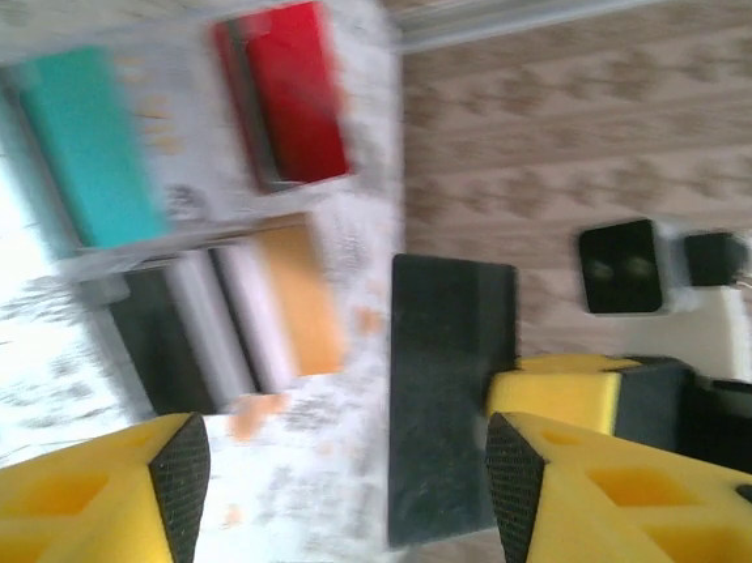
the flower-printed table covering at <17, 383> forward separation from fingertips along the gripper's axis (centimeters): 10.1
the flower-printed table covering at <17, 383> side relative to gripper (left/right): left
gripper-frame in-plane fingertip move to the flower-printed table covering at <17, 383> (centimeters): left 14.1 / down 7.5
